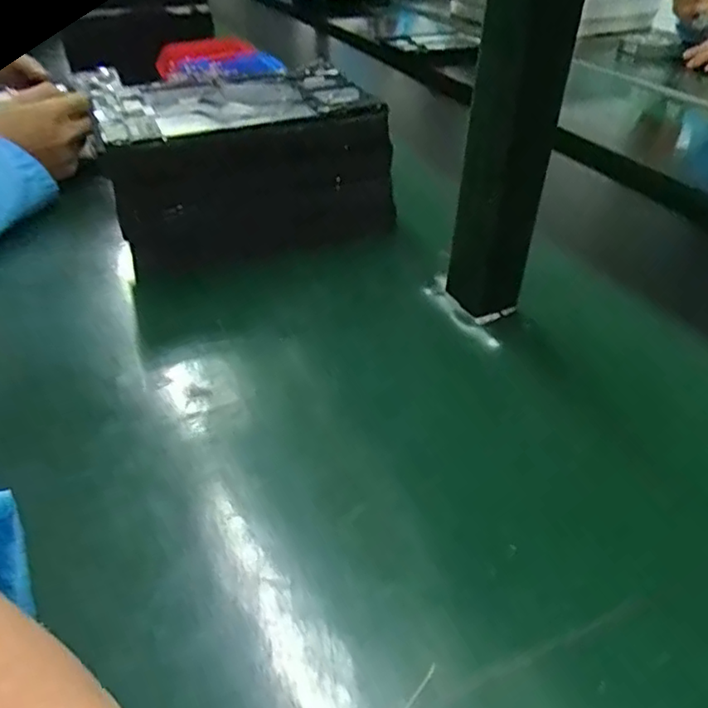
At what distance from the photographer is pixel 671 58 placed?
1307 millimetres

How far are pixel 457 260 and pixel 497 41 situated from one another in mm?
156

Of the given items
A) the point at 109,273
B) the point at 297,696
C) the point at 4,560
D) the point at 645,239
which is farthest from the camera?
the point at 645,239

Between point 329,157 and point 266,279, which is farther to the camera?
point 266,279

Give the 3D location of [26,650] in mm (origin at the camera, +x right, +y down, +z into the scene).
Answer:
(-103, 93, 197)

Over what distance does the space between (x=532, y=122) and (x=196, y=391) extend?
27.7 cm

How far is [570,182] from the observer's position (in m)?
1.042

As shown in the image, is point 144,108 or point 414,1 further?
point 414,1

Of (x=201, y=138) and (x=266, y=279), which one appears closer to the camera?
(x=201, y=138)

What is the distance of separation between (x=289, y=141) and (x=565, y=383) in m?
0.313

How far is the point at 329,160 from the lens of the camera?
1.860ft

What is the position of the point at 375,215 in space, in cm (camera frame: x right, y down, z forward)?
(2.1, -13.6, 61.2)

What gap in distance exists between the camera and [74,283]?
0.566 meters

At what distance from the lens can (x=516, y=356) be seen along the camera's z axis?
0.467 meters

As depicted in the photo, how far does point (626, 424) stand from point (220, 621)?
35.1 cm

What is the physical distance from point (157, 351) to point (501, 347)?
372mm

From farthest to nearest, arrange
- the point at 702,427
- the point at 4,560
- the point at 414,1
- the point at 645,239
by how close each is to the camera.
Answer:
1. the point at 414,1
2. the point at 645,239
3. the point at 702,427
4. the point at 4,560

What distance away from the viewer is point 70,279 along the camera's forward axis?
566mm

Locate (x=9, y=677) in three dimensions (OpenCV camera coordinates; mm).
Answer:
(-102, 96, 185)

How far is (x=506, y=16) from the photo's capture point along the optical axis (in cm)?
36.2

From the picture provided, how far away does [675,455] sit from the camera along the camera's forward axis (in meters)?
0.497

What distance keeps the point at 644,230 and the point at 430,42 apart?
2.102 feet

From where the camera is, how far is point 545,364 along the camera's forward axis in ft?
1.553
